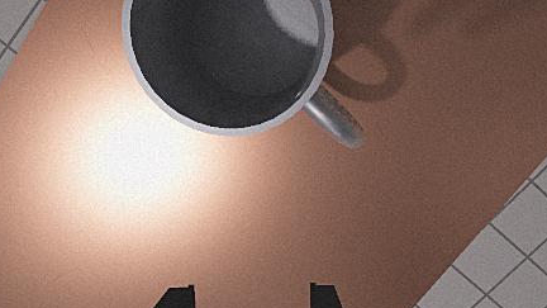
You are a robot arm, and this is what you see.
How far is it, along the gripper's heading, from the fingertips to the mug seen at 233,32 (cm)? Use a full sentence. The forward distance from the fingertips along the tool axis to the mug seen at 233,32 is 18.0 centimeters.
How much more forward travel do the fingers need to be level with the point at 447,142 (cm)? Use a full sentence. The approach depth from the fingertips to the point at 447,142 is about 18.3 centimeters.
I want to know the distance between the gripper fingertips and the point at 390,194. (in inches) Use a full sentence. The point at 390,194 is located 7.9 inches from the end effector's fingertips.
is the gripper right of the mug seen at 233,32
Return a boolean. True
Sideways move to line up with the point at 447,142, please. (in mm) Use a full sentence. Centering the tool tip on the point at 447,142 calls for a sideways translation of 99 millimeters to the right.
